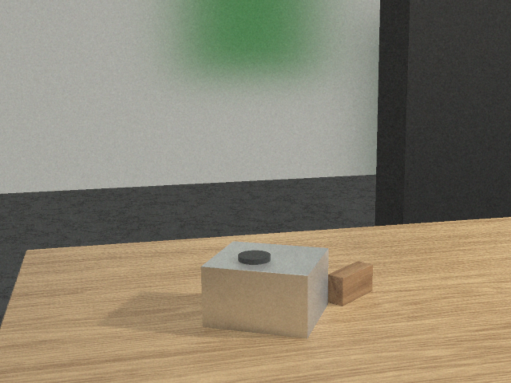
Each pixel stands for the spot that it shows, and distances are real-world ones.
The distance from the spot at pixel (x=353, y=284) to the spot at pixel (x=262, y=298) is 15 centimetres.
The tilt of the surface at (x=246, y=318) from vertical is 0 degrees.
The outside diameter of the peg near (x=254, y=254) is 4 centimetres.
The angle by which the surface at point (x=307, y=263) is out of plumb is 90 degrees.
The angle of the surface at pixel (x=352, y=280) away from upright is 0 degrees.
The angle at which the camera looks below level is 12 degrees.
